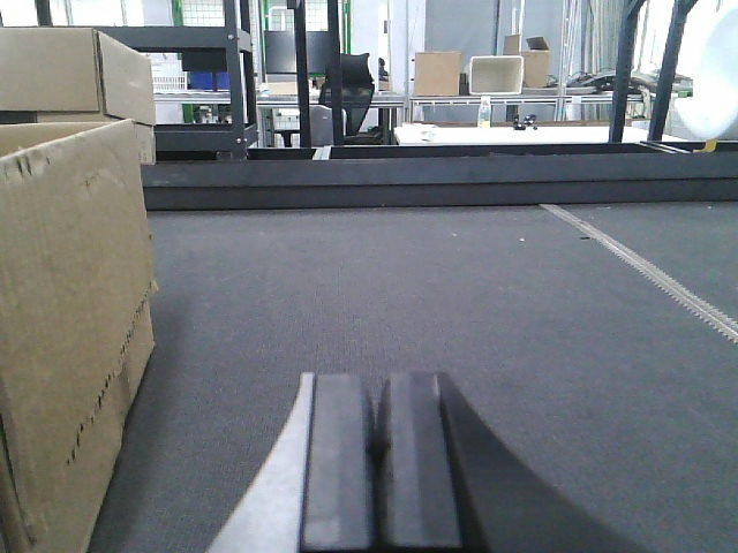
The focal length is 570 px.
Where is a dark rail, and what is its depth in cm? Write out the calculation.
Position in the image: (438, 177)
Edges: (440, 158), (441, 205)
Apparent size = √((441 - 440)² + (205 - 158)²) = 47 px
Physical size ≈ 8.1 cm
Distance from the camera = focal length · physical size / apparent size = 570 · 8.1 / 47 = 98.2 cm
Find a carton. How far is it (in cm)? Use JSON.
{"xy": [69, 312], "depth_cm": 28.1}
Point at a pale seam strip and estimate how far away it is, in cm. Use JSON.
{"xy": [646, 271], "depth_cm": 68.2}
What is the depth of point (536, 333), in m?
0.53
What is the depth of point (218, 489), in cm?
34.5
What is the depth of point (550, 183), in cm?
98.2
